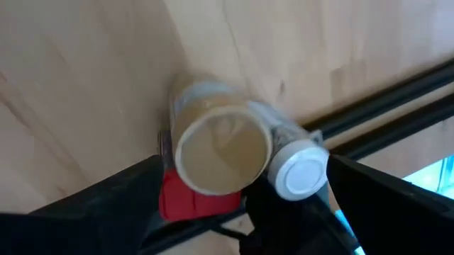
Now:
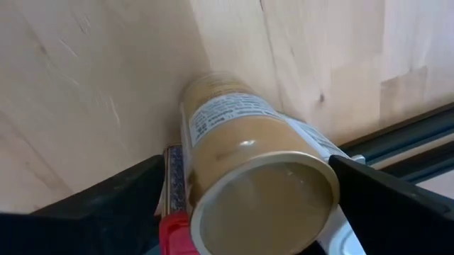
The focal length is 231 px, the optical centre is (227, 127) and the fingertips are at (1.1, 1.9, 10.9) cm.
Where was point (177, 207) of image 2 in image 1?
[169, 167]
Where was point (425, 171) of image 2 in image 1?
[370, 145]
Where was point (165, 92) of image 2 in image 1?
[155, 86]
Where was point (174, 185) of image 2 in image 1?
[166, 154]
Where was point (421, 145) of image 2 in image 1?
[365, 122]
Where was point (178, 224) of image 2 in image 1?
[170, 177]
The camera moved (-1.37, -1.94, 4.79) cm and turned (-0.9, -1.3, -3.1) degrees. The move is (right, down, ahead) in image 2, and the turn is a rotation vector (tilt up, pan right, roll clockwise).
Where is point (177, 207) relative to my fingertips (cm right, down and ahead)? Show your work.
Same point in image 1: (169, 167)
Lens distortion: small
Corrected for the turn = (169, 167) rotated by (0.9, 1.3, 3.1) degrees = (173, 160)
Shift in y = 160 − 207 = -47 px
Pixels from centre = 160 − 127 = 33 px
Depth = (focal length × move down − pixels from centre × move ahead) / shift = (231 × (-1.94) − 33 × 4.79) / (-47) = (-448.14 − 158.07) / (-47) = -606.21 / (-47) = 12.9 cm
Right of the camera = (x − centre x) × depth / focal length = (177 − 227) × 12.9 / 231 = -2.8 cm
Down from the camera = (y − centre y) × depth / focal length = (207 − 127) × 12.9 / 231 = 4.5 cm
From the fingertips = (right, down, depth) − fingertips = (-2.8, 4.5, 12.9) − (1.1, 1.9, 10.9) = (-3.9, 2.6, 2.0) cm
Between the fingers? no
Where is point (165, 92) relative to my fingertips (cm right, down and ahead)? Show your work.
Same point in image 1: (155, 86)
Lens distortion: small
Corrected for the turn = (155, 86) rotated by (0.9, 1.3, 3.1) degrees = (163, 79)
Shift in y = 79 − 92 = -13 px
Pixels from centre = 79 − 127 = -48 px
Depth = (focal length × move down − pixels from centre × move ahead) / shift = (231 × (-1.94) − (-48) × 4.79) / (-13) = (-448.14 − (-229.92)) / (-13) = -218.22 / (-13) = 16.8 cm
Right of the camera = (x − centre x) × depth / focal length = (165 − 227) × 16.8 / 231 = -4.5 cm
Down from the camera = (y − centre y) × depth / focal length = (92 − 127) × 16.8 / 231 = -2.5 cm
From the fingertips = (right, down, depth) − fingertips = (-4.5, -2.5, 16.8) − (1.1, 1.9, 10.9) = (-5.6, -4.4, 5.9) cm
Between the fingers? no
